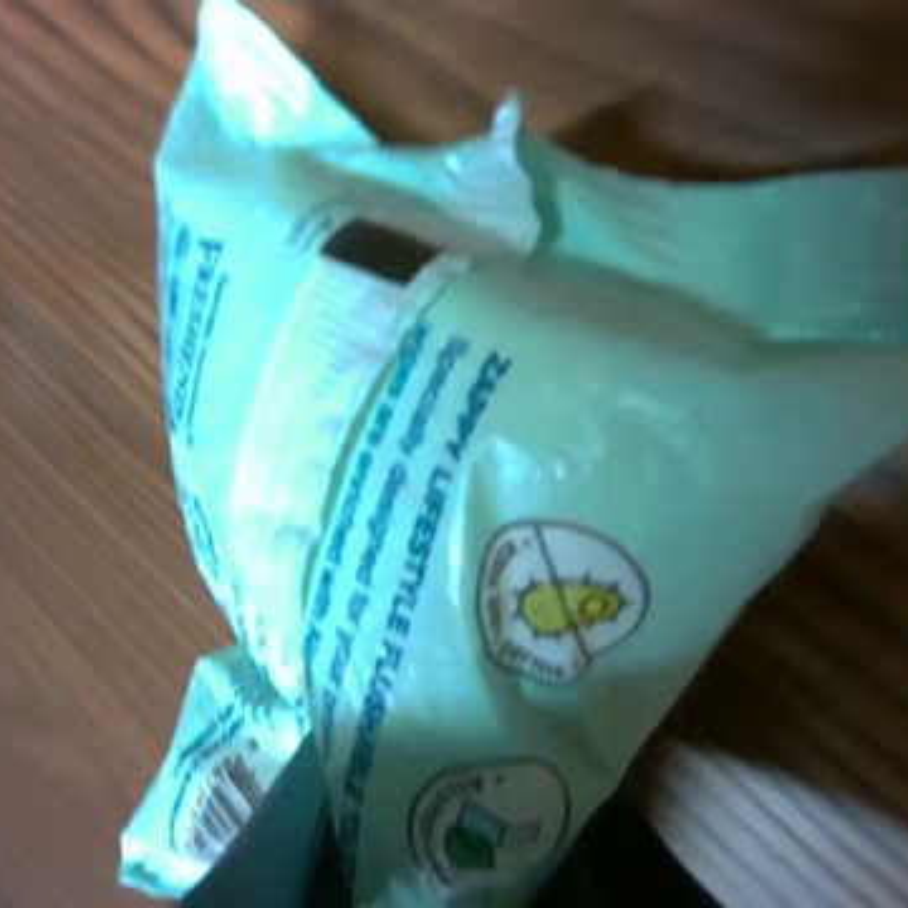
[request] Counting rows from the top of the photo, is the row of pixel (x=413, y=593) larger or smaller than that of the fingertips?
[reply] smaller
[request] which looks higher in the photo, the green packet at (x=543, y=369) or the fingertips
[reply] the green packet at (x=543, y=369)
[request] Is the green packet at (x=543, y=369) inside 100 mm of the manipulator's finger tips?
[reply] yes
